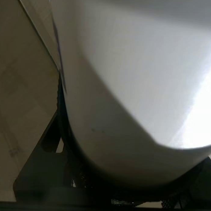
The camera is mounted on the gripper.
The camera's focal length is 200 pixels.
[INFO] true distance the point at (33, 47) to the point at (17, 98): 27 cm.
[INFO] the point at (8, 35) z-depth: 74 cm.
[INFO] deeper of the point at (33, 52) and the point at (17, 98): The point at (17, 98).
[INFO] the point at (33, 47) camera distance: 70 cm.
